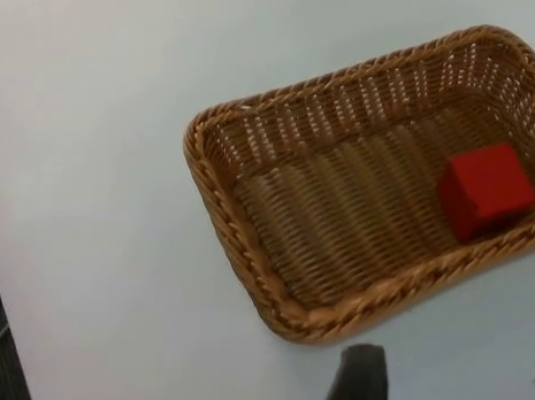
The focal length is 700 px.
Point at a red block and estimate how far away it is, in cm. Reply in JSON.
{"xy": [487, 192], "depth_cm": 49.3}
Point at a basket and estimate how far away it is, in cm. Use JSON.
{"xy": [315, 172], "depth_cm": 54.8}
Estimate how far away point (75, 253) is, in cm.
50.3
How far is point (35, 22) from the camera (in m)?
0.613
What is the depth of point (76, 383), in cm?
45.5
